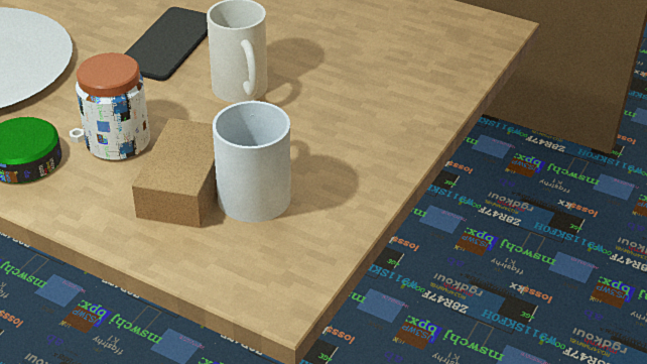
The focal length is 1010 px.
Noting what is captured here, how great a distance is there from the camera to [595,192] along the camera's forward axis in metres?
2.442

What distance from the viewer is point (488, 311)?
7.047 feet

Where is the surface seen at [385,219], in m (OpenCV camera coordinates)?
(0.066, 0.039, 1.077)

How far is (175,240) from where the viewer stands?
104.8 cm

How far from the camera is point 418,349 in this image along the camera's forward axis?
2066 millimetres

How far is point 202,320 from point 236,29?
356mm

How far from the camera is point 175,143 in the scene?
1.097 metres

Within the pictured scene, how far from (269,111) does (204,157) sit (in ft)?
0.286

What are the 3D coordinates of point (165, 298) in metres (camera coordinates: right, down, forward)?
(-0.157, 0.116, 1.003)

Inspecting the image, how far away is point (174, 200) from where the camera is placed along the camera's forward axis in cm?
104.3

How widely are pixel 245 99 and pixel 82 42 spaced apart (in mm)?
260

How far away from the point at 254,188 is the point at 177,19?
0.412 m

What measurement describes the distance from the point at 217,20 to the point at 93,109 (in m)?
0.209

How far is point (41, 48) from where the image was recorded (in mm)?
1303

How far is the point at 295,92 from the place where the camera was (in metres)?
1.250

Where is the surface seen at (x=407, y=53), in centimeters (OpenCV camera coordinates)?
(10.9, -16.6, 131.7)

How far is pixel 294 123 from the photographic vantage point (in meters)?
1.202
